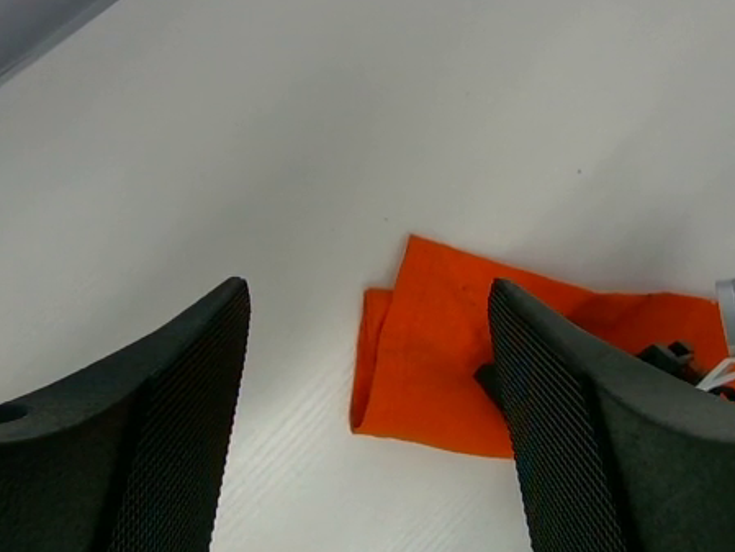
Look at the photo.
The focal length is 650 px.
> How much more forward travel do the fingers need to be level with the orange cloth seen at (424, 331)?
Around 14.0 cm.
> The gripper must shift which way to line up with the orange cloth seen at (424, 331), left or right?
Right.
